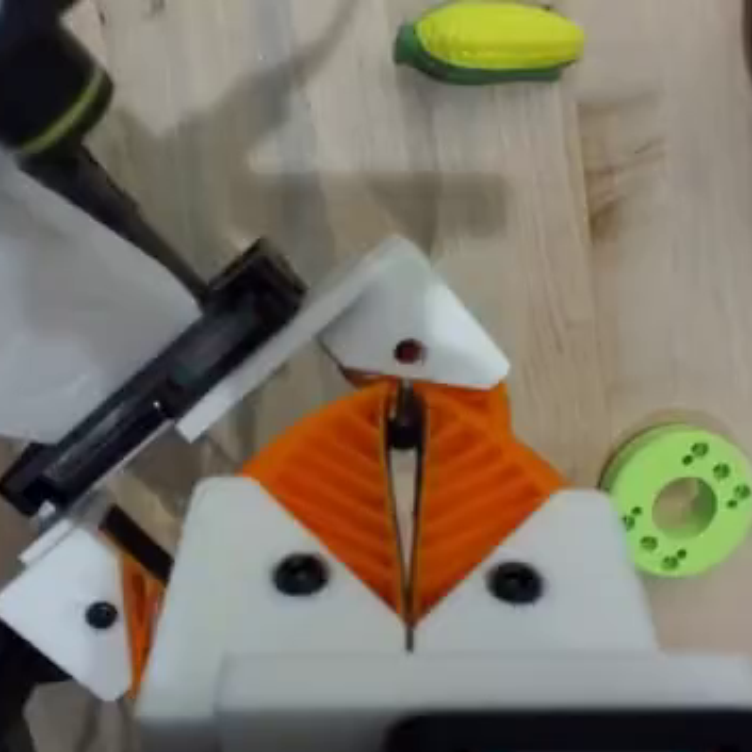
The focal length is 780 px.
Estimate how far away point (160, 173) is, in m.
0.388
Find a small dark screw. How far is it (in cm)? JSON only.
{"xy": [301, 571], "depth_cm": 13.9}
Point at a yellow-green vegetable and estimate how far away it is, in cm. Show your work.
Position in the image: (476, 43)
Edges: (397, 42), (582, 42)
Size in pixels = 582 - 397 = 185 px
True size ~ 8.9 cm
Depth = focal length * true size / size in pixels = 780 * 8.9 / 185 = 37.5 cm
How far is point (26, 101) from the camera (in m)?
0.107
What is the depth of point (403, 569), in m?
0.148
